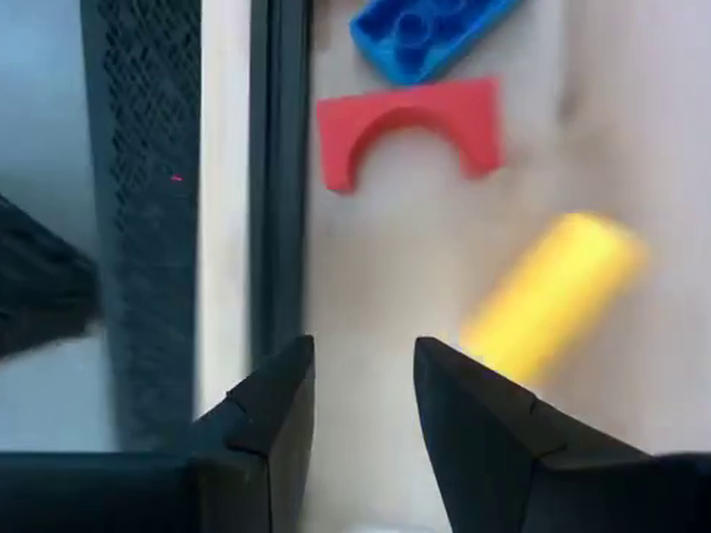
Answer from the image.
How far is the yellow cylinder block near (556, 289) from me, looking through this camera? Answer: roughly 6.5 in
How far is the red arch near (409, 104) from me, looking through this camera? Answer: roughly 6.3 in
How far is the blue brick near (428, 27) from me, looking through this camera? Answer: roughly 6.5 in
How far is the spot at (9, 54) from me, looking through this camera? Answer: roughly 42.4 in
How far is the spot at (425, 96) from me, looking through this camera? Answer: roughly 6.3 in
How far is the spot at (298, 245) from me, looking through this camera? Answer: roughly 7.3 in
